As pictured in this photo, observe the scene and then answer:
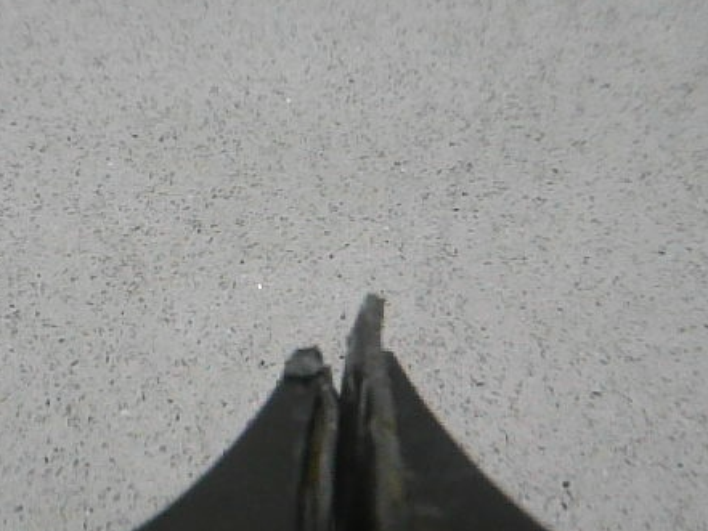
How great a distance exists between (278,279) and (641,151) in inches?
7.74

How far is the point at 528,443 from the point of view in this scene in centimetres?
31.1

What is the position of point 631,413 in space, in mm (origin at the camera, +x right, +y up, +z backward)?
(110, -58, -318)

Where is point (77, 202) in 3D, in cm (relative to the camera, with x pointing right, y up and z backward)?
(-13.5, 3.1, -38.3)

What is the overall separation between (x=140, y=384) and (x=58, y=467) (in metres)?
0.043

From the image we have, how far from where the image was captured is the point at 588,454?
30.8 cm

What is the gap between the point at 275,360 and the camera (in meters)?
0.333

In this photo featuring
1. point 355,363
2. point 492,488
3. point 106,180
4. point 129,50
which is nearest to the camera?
point 492,488

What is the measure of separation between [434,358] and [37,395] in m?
0.163

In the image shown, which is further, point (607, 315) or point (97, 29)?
point (97, 29)

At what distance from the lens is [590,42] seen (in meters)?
0.451

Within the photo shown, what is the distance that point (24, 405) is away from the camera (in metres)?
0.322

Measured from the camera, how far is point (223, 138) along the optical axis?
16.06 inches

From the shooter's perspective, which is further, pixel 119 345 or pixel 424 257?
pixel 424 257

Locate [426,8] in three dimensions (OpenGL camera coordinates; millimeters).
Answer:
(44, 155, -470)

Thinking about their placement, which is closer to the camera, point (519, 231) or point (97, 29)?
point (519, 231)

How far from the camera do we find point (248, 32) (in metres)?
0.458

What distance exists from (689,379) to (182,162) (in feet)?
0.838

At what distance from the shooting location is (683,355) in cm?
33.3

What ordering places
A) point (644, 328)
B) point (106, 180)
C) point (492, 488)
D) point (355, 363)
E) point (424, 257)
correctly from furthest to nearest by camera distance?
1. point (106, 180)
2. point (424, 257)
3. point (644, 328)
4. point (355, 363)
5. point (492, 488)

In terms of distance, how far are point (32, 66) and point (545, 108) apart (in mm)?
286

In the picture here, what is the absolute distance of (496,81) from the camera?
0.432 metres

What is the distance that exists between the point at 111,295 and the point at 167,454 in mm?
82
